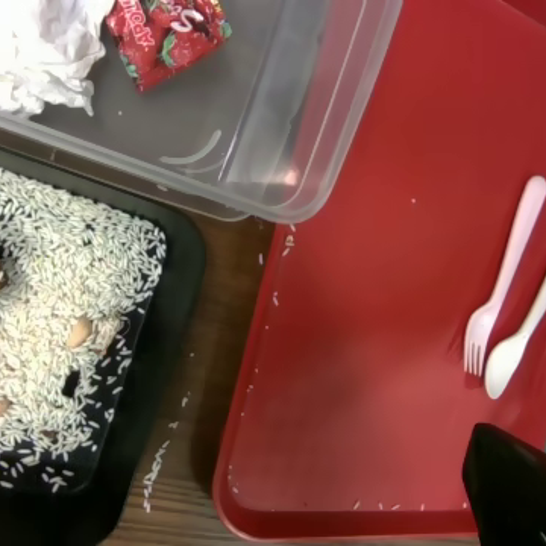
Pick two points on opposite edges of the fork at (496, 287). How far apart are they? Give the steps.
Actual size ~ 15.9 cm
Edges: (466, 372), (536, 177)
Size in pixels = sqrt((536 - 466)**2 + (372 - 177)**2) = 207 px
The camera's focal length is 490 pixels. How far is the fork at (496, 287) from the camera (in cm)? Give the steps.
Depth = focal length * actual size / size in pixels = 490 * 15.9 / 207 = 37.6 cm
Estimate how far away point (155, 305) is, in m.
0.285
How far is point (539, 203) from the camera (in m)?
0.373
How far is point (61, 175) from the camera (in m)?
0.251
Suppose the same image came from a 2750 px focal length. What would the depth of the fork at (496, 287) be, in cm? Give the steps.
Depth = focal length * actual size / size in pixels = 2750 * 15.9 / 207 = 211.2 cm
